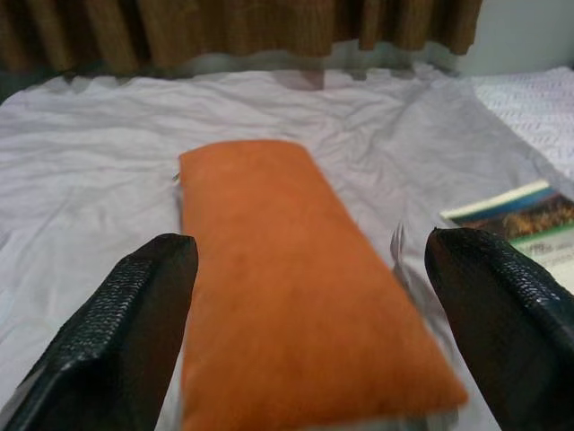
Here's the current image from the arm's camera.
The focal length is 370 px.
**As seen in the photo, which lies farther from the camera: the spot at (x=514, y=97) or the spot at (x=24, y=305)?
(A) the spot at (x=514, y=97)
(B) the spot at (x=24, y=305)**
(A) the spot at (x=514, y=97)

**Estimate depth: the spot at (x=359, y=206).
(A) 0.587 metres
(B) 0.279 metres**
(A) 0.587 metres

**Depth to the spot at (x=359, y=174), please.
(A) 0.670 metres
(B) 0.318 metres**
(A) 0.670 metres

**Compare the depth of the spot at (x=216, y=238) and the spot at (x=352, y=53); which is closer to the camera?
(A) the spot at (x=352, y=53)
(B) the spot at (x=216, y=238)**
(B) the spot at (x=216, y=238)

**From the camera, how far is the spot at (x=387, y=17)?
(A) 0.971 metres
(B) 0.520 metres
(C) 3.385 metres
(D) 1.813 metres**
(A) 0.971 metres

